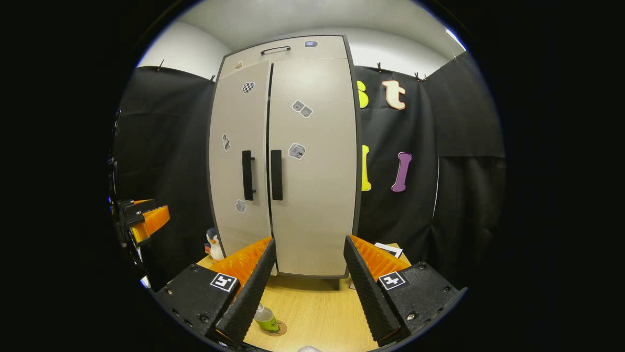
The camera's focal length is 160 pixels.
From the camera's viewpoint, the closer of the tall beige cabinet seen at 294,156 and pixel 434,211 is the tall beige cabinet seen at 294,156.
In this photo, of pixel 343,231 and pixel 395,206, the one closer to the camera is pixel 343,231.
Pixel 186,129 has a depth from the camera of 85.8 cm.
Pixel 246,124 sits 39.8 cm from the camera.
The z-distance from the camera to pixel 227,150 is 42.2 cm.
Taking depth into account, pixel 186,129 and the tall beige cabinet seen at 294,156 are 109.7 cm apart.
